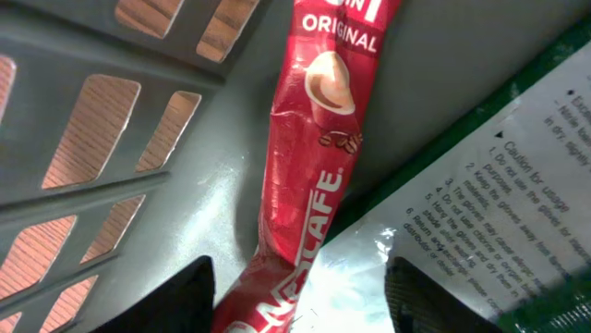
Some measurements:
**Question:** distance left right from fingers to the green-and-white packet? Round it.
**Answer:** Right 0.05 meters

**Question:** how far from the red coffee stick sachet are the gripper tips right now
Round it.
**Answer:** About 0.04 meters

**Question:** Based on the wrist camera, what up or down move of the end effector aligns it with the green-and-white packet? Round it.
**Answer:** Up 0.02 meters

